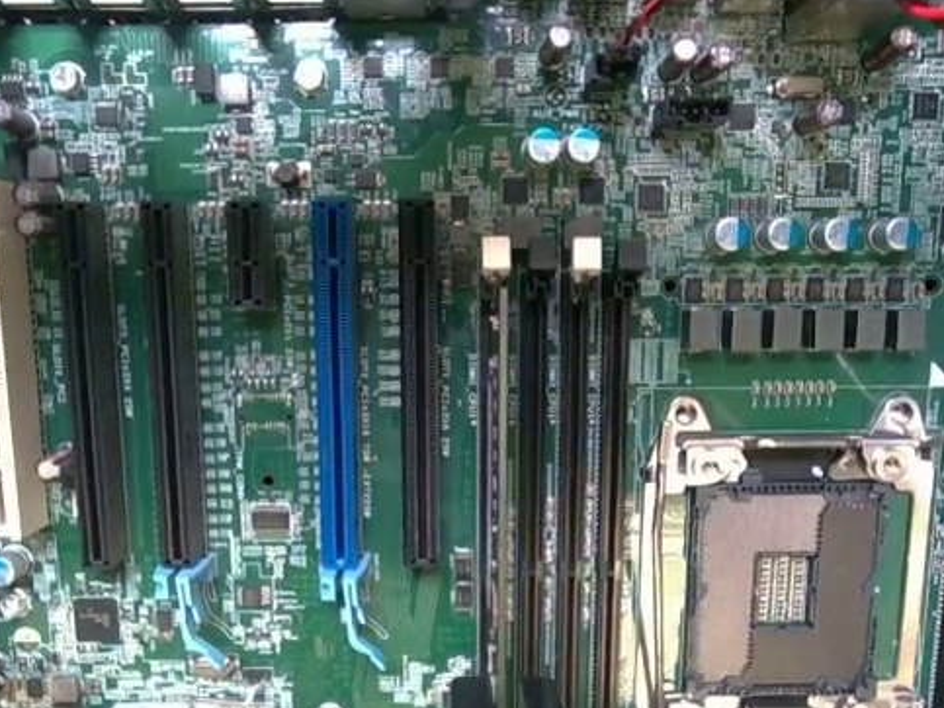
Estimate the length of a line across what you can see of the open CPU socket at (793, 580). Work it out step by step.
Actual size ≈ 7.8 cm
Edge pixels: (633, 575), (922, 585)
Size in the image = √((922 − 633)² + (585 − 575)²) = 289 px
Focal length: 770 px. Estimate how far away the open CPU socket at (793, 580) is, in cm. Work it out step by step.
Distance from the camera = focal length × actual size ÷ size in the image = 770 × 7.8 ÷ 289 = 20.8 cm
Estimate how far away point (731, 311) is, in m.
0.190
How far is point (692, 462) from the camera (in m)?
0.196
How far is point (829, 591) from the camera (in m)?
0.203
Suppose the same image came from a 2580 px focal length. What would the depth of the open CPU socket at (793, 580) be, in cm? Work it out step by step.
Distance from the camera = focal length × actual size ÷ size in the image = 2580 × 7.8 ÷ 289 = 69.6 cm
